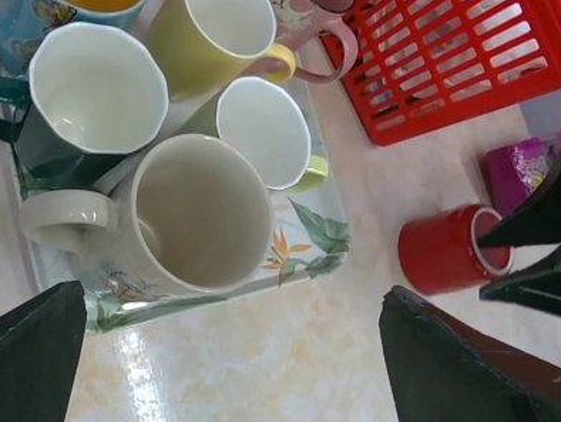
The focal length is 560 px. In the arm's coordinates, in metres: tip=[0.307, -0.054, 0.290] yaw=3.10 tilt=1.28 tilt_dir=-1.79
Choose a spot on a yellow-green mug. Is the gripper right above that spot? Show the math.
Yellow-green mug: pixel (212, 29)
Where the gripper would land: (18, 380)
Gap right in the image: about 0.088 m
Gap up in the image: about 0.255 m
Image right, in the arm's axes = (cos(yaw), sin(yaw)) = (cos(3.10), sin(3.10)) = (-0.999, 0.042)
Image up, in the arm's axes = (-sin(yaw), cos(yaw)) = (-0.042, -0.999)
Move = gap right * image right + gap up * image up = 0.088 * (-0.999, 0.042) + 0.255 * (-0.042, -0.999) = (-0.099, -0.251) m
Target = tip + move = (0.307, -0.054) + (-0.099, -0.251) = (0.208, -0.305) m
Distance to move = sqrt((-0.099)^2 + (-0.251)^2) = 0.270 m
Lined up (within 0.02 m)? 0.270 >= 0.02, so no
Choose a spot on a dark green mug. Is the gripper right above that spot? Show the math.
Dark green mug: pixel (90, 106)
Where the gripper would land: (18, 380)
Gap right in the image: about 0.001 m
Gap up in the image: about 0.152 m
Image right, in the arm's axes = (cos(yaw), sin(yaw)) = (cos(3.10), sin(3.10)) = (-0.999, 0.042)
Image up, in the arm's axes = (-sin(yaw), cos(yaw)) = (-0.042, -0.999)
Move = gap right * image right + gap up * image up = 0.001 * (-0.999, 0.042) + 0.152 * (-0.042, -0.999) = (-0.007, -0.152) m
Target = tip + move = (0.307, -0.054) + (-0.007, -0.152) = (0.300, -0.206) m
Distance to move = sqrt((-0.007)^2 + (-0.152)^2) = 0.152 m
Lined up (within 0.02 m)? 0.152 >= 0.02, so no
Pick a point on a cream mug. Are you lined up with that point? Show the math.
Cream mug: pixel (184, 227)
Where the gripper would land: (18, 380)
Gap right in the image: about 0.088 m
Gap up in the image: about 0.106 m
Image right, in the arm's axes = (cos(yaw), sin(yaw)) = (cos(3.10), sin(3.10)) = (-0.999, 0.042)
Image up, in the arm's axes = (-sin(yaw), cos(yaw)) = (-0.042, -0.999)
Move = gap right * image right + gap up * image up = 0.088 * (-0.999, 0.042) + 0.106 * (-0.042, -0.999) = (-0.092, -0.102) m
Target = tip + move = (0.307, -0.054) + (-0.092, -0.102) = (0.215, -0.156) m
Distance to move = sqrt((-0.092)^2 + (-0.102)^2) = 0.137 m
Lined up (within 0.02 m)? 0.137 >= 0.02, so no
